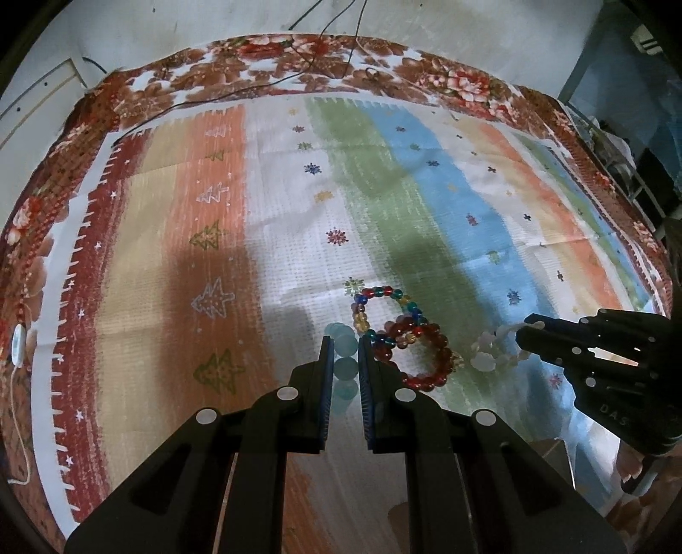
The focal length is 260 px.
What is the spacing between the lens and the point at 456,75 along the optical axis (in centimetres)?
61.1

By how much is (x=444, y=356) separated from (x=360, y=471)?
126 mm

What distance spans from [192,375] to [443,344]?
22.2cm

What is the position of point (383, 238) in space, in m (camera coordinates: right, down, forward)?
(0.042, -0.047, 0.281)

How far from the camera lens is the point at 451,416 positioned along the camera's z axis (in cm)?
7.0

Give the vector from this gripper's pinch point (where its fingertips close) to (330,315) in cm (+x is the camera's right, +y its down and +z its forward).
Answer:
(-1.3, -0.5, 9.6)

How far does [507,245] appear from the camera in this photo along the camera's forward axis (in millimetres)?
314

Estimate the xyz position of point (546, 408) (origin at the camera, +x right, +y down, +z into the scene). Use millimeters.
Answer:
(224, 141, 202)

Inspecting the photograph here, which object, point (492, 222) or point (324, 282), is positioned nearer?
point (324, 282)

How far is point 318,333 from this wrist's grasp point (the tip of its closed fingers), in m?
0.089

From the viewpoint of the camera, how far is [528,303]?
27.2cm

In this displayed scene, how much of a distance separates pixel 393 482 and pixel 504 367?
159 millimetres

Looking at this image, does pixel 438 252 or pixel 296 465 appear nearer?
pixel 296 465

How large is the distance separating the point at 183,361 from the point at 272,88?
1.783ft

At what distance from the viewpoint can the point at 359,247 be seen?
269 millimetres

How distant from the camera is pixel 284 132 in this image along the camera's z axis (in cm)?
35.4

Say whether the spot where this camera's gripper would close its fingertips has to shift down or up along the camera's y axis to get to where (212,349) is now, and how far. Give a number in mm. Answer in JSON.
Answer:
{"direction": "down", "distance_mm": 21}

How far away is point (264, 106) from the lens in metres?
0.390

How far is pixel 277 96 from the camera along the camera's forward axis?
414 millimetres

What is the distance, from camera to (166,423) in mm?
151

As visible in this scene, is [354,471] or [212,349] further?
[212,349]

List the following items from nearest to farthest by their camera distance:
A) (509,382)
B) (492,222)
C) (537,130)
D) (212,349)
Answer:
(212,349)
(509,382)
(492,222)
(537,130)

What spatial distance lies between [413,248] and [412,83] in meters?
0.628

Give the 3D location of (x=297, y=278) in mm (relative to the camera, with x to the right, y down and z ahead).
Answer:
(-44, -3, 238)

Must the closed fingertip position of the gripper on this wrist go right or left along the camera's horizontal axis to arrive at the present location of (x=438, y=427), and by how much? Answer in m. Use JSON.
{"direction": "right", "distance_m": 0.026}

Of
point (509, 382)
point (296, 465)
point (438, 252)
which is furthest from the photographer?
point (438, 252)

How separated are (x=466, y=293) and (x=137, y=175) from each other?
47.0 centimetres
